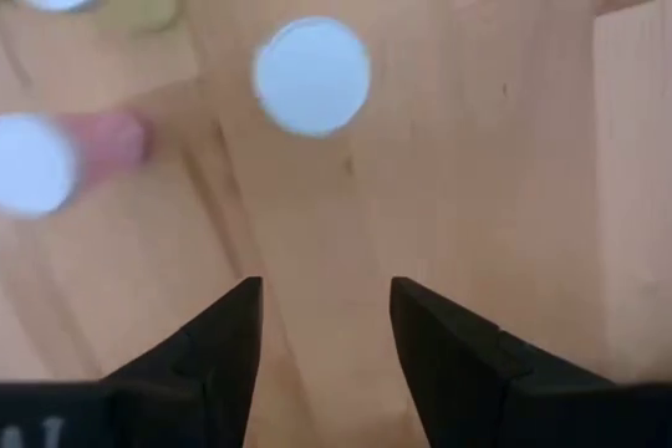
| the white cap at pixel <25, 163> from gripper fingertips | 82 mm. |
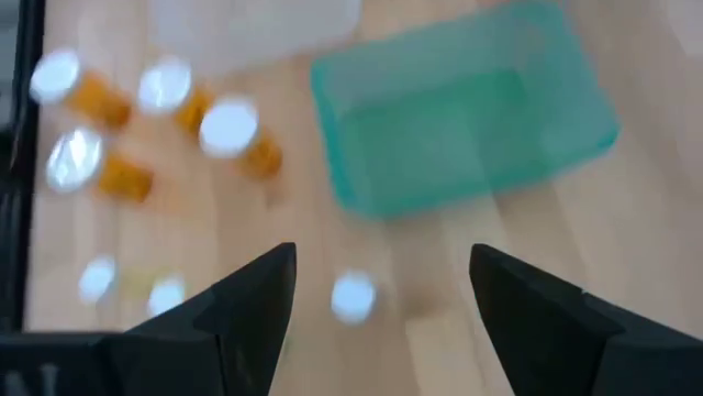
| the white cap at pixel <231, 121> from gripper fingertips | 175 mm. |
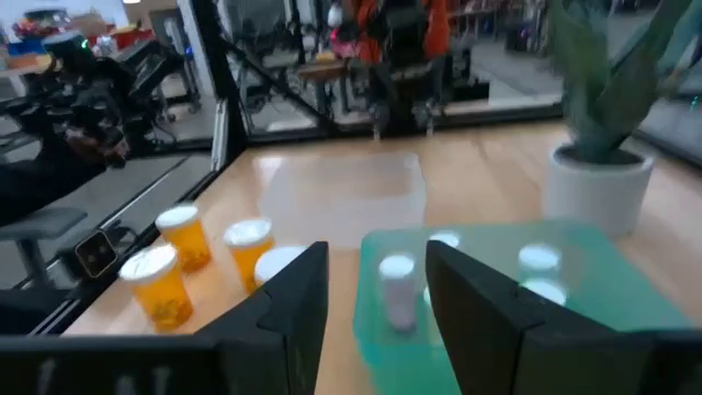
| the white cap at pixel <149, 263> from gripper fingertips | 273 mm. |
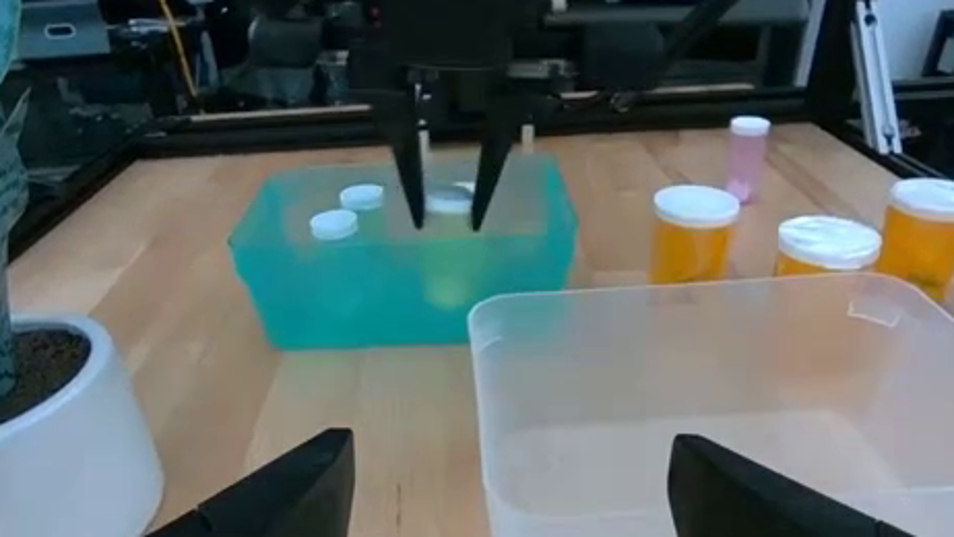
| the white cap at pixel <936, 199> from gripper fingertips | 368 mm. |
